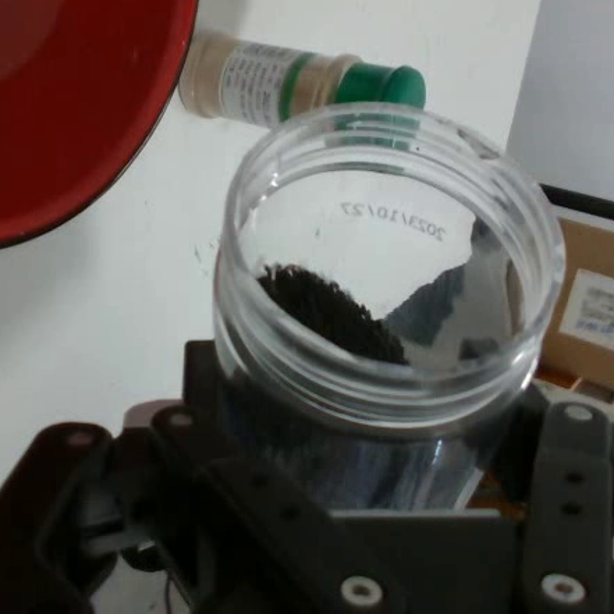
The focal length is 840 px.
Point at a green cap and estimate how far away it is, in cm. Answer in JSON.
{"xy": [365, 81], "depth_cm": 32.1}
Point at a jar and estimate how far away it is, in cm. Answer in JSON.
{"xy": [386, 199], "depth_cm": 18.3}
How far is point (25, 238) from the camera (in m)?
0.247
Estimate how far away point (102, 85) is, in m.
0.275
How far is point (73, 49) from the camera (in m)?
0.277
